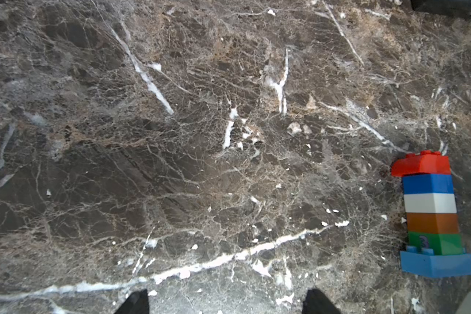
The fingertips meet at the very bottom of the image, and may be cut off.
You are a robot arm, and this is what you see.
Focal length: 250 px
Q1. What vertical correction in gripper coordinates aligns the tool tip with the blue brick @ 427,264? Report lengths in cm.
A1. The gripper's vertical error to the blue brick @ 427,264, expressed in its own frame, is 10.4 cm down.

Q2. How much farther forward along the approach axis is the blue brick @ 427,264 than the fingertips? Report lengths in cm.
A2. Estimated 10.9 cm.

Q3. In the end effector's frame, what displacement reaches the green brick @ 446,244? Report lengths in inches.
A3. The hand-frame displacement from the fingertips to the green brick @ 446,244 is 8.9 in to the right, 3.7 in down and 4.8 in forward.

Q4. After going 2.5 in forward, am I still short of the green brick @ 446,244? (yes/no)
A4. Yes.

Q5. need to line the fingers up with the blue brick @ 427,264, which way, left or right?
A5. It's right for the blue brick @ 427,264.

